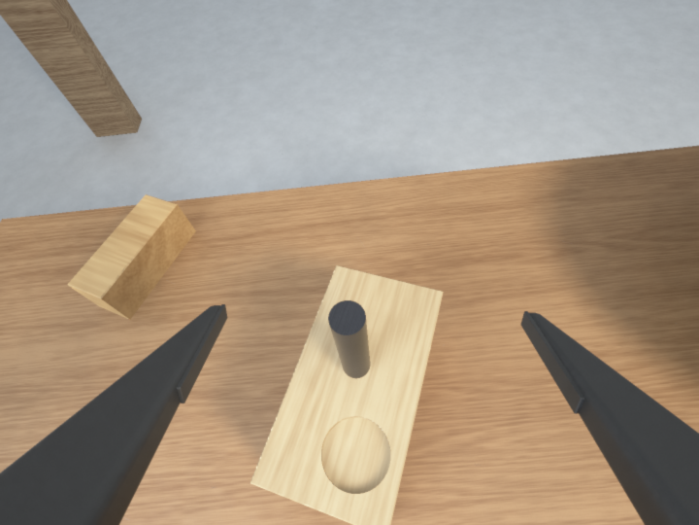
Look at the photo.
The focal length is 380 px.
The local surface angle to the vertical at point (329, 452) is 90 degrees.
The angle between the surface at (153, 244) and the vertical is 0 degrees.
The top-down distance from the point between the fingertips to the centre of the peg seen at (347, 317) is 1.5 cm.
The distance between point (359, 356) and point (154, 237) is 20.4 cm.
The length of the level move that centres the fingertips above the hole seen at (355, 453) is 2.9 cm.
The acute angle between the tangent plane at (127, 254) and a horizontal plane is 1 degree.
